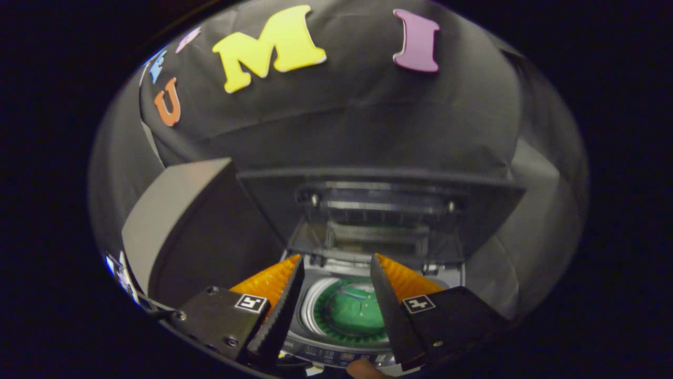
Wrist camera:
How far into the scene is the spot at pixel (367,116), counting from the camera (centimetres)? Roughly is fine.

I'd estimate 47 cm.

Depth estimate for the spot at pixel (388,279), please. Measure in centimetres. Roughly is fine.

Roughly 10 cm.

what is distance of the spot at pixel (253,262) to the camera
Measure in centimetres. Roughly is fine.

It's 27 cm away.

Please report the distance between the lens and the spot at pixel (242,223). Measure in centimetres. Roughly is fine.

The camera is 26 cm from the spot at pixel (242,223).

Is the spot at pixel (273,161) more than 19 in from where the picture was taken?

Yes.

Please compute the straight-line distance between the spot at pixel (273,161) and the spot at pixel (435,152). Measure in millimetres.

Around 632 mm, point to point.

